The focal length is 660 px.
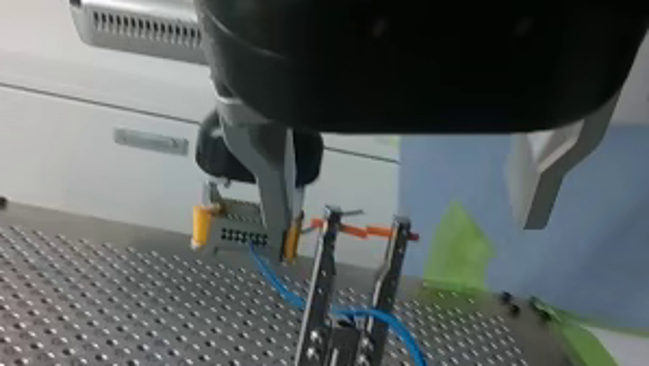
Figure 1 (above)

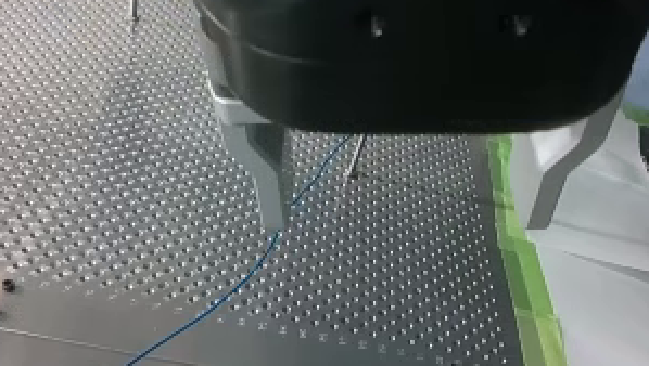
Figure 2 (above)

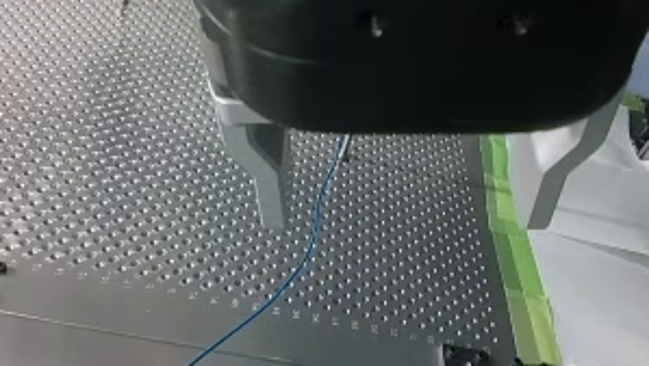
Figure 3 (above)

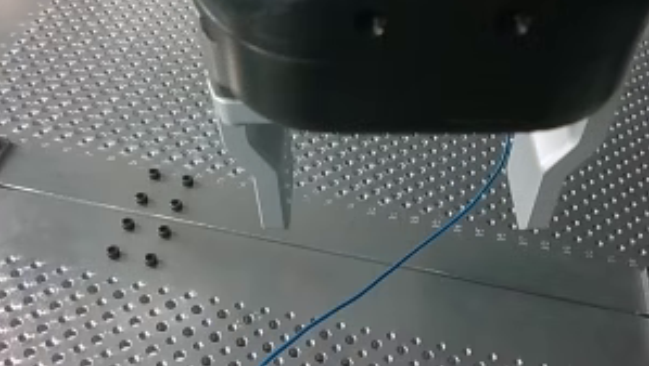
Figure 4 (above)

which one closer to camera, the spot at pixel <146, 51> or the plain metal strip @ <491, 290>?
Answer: Closer: the plain metal strip @ <491, 290>
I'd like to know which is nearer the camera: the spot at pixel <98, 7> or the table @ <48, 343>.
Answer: The table @ <48, 343>, by the look of it.
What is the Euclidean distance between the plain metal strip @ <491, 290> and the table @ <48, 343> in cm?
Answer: Roughly 34.4 centimetres.
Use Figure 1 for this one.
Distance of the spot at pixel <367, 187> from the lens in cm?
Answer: Somewhere near 111.0 centimetres.
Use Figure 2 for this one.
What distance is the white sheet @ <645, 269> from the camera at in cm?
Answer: About 85.2 centimetres.
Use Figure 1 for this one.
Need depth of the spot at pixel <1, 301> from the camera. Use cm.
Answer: 46.1 centimetres from the camera.
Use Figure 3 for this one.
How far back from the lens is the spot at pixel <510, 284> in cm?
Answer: The spot at pixel <510, 284> sits about 74.5 centimetres away.
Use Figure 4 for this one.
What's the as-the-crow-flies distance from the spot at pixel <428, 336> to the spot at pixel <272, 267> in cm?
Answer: Estimated: 13.7 centimetres.
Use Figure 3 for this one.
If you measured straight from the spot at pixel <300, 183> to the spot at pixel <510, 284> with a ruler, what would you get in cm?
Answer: 27.1 centimetres
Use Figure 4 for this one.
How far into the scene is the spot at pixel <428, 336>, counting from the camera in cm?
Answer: Approximately 51.1 centimetres.
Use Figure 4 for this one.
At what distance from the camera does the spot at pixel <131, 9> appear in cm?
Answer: About 76.7 centimetres.
